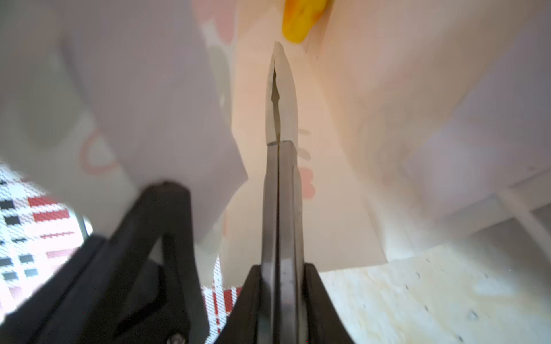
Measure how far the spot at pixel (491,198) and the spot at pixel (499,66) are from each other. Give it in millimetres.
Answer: about 55 mm
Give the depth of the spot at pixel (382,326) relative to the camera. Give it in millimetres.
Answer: about 172 mm
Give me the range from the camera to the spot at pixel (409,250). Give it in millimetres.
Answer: about 139 mm
